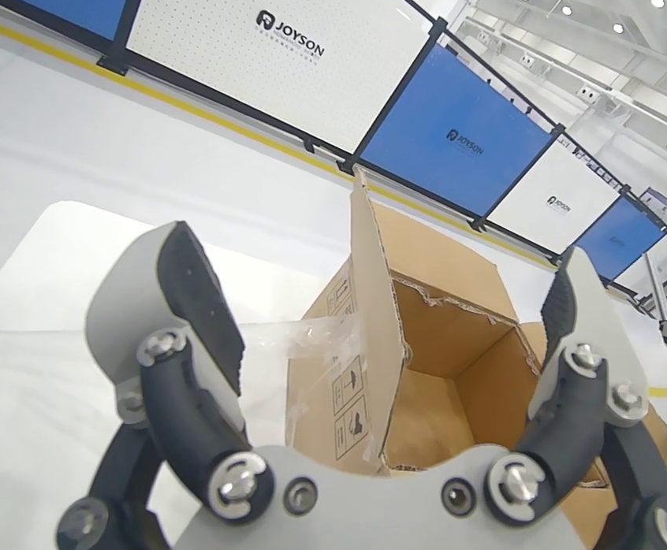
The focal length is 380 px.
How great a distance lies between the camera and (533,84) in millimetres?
6994

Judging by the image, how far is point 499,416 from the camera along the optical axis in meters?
0.541

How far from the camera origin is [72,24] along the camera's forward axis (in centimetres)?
180.1

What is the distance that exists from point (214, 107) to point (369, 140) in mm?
1024

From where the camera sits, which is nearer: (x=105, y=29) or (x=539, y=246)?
(x=105, y=29)

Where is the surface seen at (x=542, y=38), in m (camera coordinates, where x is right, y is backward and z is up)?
(4.524, -7.160, 5.180)

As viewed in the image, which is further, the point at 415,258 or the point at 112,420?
the point at 415,258

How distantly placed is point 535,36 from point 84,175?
30.192 feet

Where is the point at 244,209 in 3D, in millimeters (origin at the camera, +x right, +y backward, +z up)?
(-400, -1736, 297)

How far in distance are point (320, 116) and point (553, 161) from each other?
2.088m

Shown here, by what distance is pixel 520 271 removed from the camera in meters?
3.156

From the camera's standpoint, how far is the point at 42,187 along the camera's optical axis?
1.261m

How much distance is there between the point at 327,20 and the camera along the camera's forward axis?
77.33 inches

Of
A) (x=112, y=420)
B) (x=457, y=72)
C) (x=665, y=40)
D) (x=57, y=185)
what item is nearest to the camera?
(x=112, y=420)

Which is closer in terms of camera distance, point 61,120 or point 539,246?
point 61,120

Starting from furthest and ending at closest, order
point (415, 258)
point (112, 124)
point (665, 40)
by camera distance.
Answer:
point (665, 40) → point (112, 124) → point (415, 258)

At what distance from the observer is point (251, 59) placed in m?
2.048

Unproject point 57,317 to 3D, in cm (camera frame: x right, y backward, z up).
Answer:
(-27.0, -39.6, -4.1)

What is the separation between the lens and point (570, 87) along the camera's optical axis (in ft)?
21.665

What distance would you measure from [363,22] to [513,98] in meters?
1.332

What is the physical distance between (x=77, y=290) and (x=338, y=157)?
94.20 inches

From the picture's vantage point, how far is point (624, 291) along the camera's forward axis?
15.123 feet

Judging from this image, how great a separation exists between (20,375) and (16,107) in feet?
5.229
